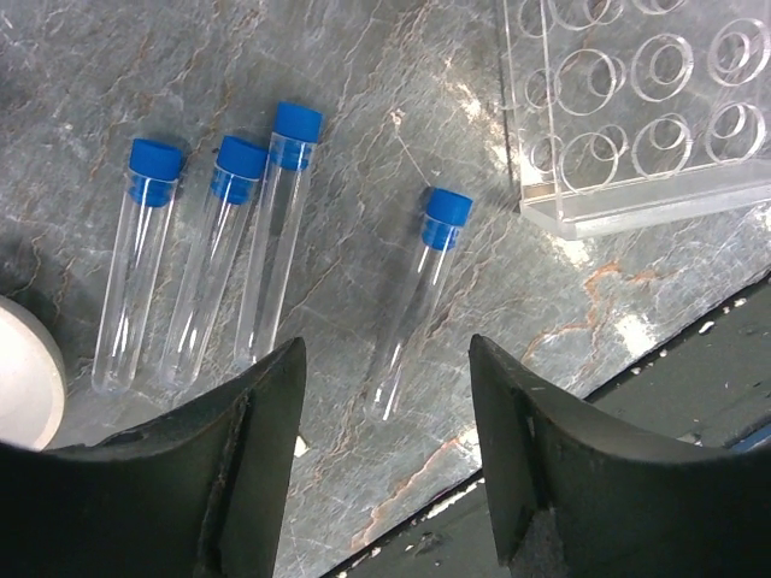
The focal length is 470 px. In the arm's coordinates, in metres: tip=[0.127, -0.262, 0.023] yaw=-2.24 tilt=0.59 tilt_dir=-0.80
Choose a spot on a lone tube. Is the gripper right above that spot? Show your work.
Lone tube: at (422, 295)
Where the gripper would land: (383, 332)
Gap right in the image: about 0.014 m
Gap up in the image: about 0.013 m
Image right, in the arm's axes = (cos(yaw), sin(yaw)) = (cos(-2.24), sin(-2.24)) = (-0.620, -0.784)
Image up, in the arm's axes = (-sin(yaw), cos(yaw)) = (0.784, -0.620)
Move = gap right * image right + gap up * image up = 0.014 * (-0.620, -0.784) + 0.013 * (0.784, -0.620) = (0.002, -0.019) m
Goal = tip + move = (0.127, -0.262) + (0.002, -0.019) = (0.129, -0.281) m
Length of the move = sqrt(0.002^2 + (-0.019)^2) = 0.019 m
Lined up (within 0.02 m)? 0.019 < 0.02, so yes
